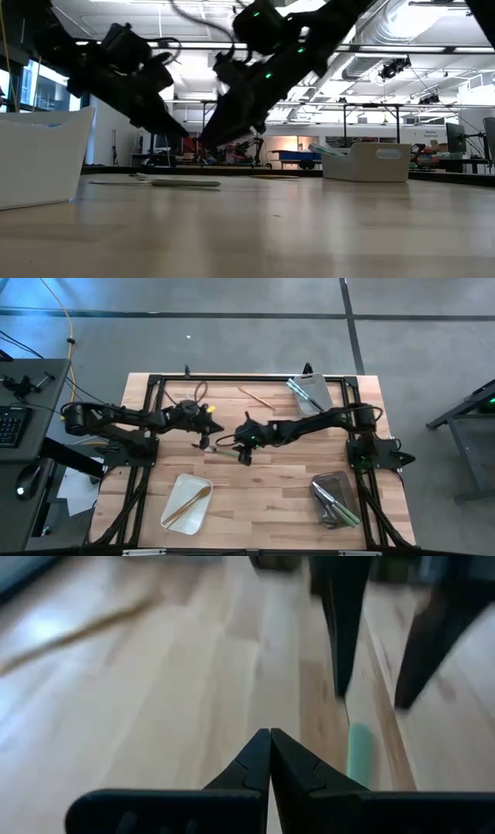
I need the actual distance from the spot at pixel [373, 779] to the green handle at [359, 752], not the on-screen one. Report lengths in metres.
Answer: 0.022 m
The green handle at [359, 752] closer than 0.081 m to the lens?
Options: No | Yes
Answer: No
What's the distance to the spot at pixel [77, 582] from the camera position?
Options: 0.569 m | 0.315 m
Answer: 0.315 m
